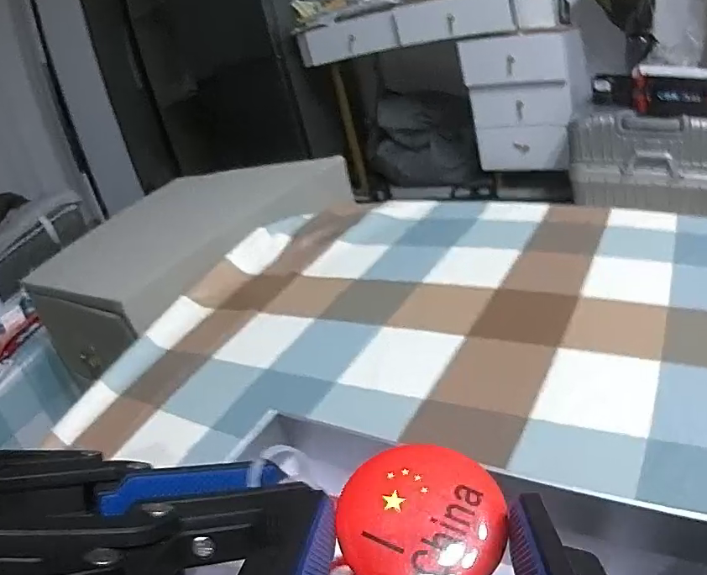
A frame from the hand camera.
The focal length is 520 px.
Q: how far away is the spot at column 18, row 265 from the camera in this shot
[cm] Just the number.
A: 142.9
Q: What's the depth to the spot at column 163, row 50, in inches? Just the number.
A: 86.3
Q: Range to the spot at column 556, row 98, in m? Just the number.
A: 1.455
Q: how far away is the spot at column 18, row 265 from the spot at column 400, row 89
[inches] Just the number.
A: 64.7
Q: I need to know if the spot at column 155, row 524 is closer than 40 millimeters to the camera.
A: No.
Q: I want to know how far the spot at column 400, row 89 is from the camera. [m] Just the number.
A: 2.154
